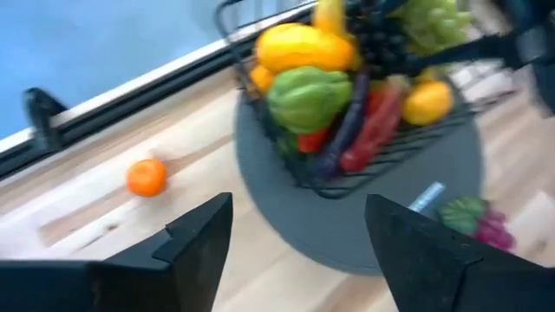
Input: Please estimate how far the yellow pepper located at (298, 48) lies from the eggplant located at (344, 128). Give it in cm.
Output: 10.0cm
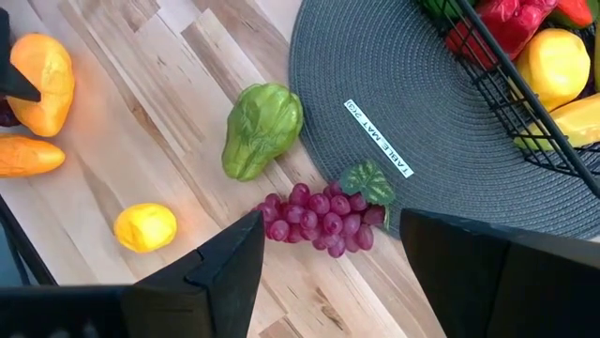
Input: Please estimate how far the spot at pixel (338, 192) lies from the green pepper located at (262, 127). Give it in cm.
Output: 9.0cm
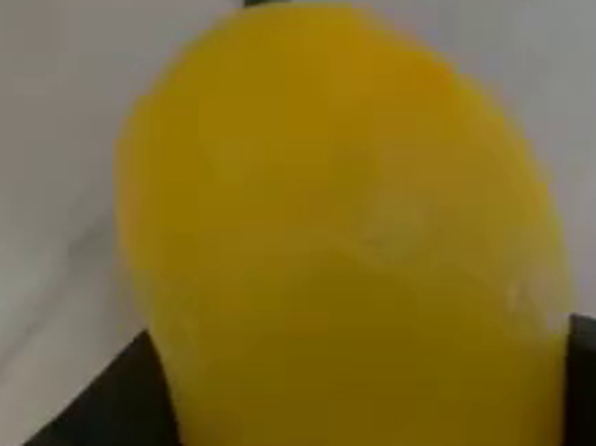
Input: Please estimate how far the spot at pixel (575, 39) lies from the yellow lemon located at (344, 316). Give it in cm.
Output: 5.8cm
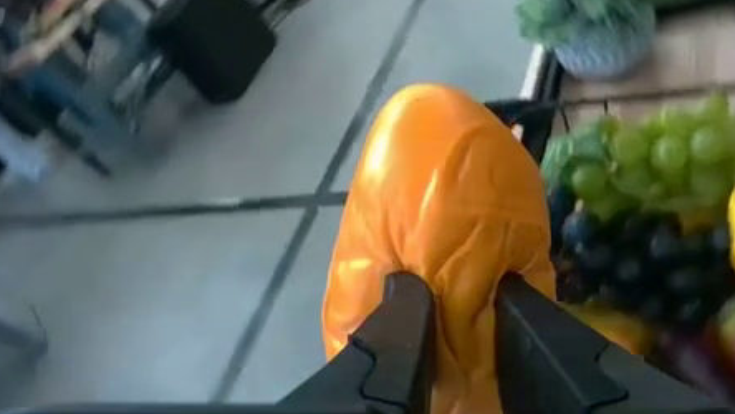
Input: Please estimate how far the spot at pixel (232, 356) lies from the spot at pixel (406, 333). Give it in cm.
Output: 192.9cm
